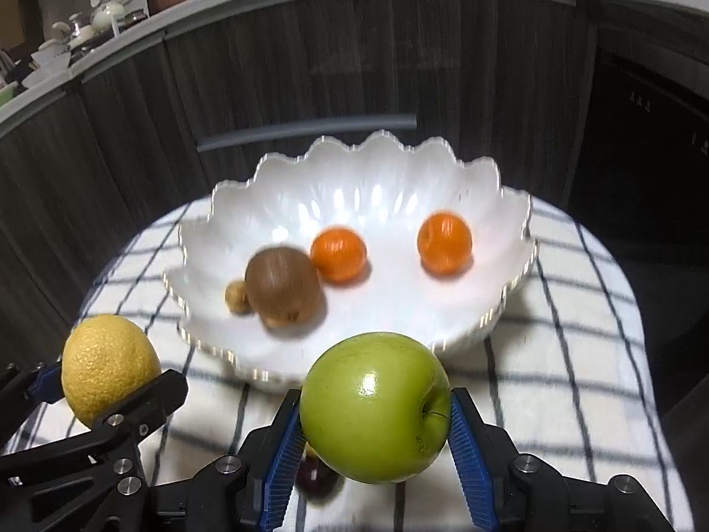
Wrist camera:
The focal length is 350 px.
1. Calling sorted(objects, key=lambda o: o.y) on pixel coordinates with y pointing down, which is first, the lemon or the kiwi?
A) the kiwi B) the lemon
A) the kiwi
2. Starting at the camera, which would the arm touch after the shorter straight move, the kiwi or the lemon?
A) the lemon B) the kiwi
A) the lemon
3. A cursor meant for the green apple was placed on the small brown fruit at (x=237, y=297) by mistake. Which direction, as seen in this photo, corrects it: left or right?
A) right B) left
A) right
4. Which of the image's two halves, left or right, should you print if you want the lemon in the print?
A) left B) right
A) left
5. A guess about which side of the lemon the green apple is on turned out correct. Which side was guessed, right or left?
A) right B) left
A) right
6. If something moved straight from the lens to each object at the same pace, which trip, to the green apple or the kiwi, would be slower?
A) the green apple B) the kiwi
B) the kiwi
